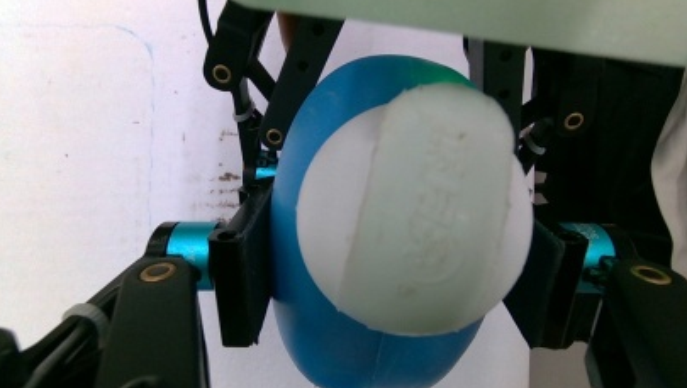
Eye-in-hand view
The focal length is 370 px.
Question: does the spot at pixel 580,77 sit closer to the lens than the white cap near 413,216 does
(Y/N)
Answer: N

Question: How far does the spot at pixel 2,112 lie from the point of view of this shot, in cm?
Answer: Its depth is about 28.9 centimetres.

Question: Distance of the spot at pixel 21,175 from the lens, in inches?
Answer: 11.4 inches or so.

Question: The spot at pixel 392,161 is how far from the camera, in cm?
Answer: Roughly 5.9 centimetres from the viewpoint.

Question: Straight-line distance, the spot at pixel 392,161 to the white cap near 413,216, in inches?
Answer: It's about 0.4 inches.

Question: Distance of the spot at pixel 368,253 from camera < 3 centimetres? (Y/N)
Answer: N

